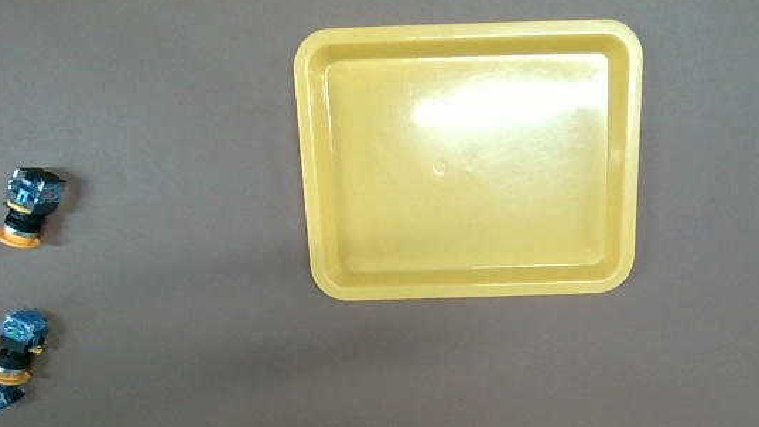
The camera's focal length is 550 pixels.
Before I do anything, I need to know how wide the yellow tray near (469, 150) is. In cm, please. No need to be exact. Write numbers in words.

thirty-three centimetres

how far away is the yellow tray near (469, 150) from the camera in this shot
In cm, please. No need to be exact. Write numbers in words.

fifty-six centimetres

